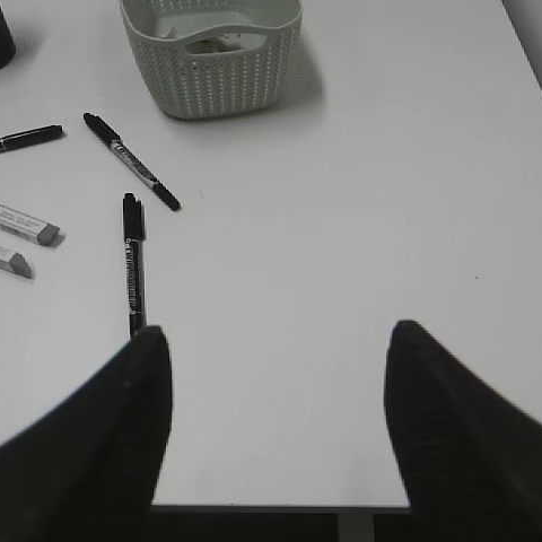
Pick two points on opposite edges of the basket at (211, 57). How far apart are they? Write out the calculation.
Physical size ≈ 13.1 cm
Edges: (136, 59), (290, 59)
Size in pixels = 290 − 136 = 154 px
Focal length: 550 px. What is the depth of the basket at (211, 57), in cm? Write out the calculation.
Distance = focal length × physical size ÷ size in pixels = 550 × 13.1 ÷ 154 = 46.8 cm
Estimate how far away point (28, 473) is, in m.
0.069
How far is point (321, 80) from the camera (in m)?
0.555
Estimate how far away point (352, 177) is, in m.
0.478
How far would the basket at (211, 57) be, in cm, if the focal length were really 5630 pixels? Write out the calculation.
Distance = focal length × physical size ÷ size in pixels = 5630 × 13.1 ÷ 154 = 478.9 cm
